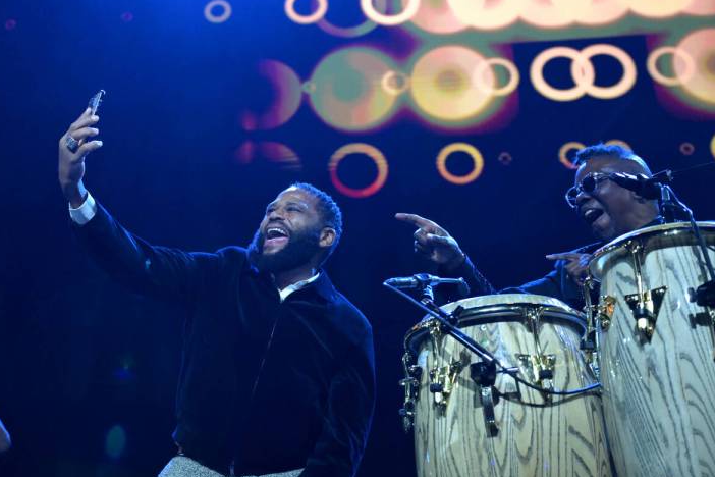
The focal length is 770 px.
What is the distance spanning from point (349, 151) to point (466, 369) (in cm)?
219

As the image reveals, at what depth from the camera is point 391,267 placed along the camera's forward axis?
14.5ft

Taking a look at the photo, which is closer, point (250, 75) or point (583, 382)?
point (583, 382)

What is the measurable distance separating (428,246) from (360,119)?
1409 millimetres

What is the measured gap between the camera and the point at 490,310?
262cm

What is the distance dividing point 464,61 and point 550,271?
132 cm

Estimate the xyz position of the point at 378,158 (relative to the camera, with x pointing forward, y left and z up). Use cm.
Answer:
(448, -12, 46)

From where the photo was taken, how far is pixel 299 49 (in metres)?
4.61

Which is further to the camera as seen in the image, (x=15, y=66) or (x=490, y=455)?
(x=15, y=66)

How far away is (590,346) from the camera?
2441 mm

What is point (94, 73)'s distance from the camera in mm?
4558

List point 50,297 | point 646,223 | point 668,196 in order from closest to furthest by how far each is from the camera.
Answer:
point 668,196 → point 646,223 → point 50,297

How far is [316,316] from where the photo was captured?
3.56 meters

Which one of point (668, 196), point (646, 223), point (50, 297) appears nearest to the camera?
point (668, 196)

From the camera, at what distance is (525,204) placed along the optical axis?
14.6 ft

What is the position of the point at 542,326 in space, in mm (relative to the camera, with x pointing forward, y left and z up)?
(2599, -622, -296)

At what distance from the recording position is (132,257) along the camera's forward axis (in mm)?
3401

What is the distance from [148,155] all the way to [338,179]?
3.67 ft

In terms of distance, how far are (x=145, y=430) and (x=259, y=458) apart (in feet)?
3.51

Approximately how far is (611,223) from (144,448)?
260 centimetres

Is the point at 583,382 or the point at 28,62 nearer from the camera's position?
the point at 583,382

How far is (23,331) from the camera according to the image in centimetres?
409

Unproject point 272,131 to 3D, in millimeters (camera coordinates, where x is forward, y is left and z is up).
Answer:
(4517, 498, 623)
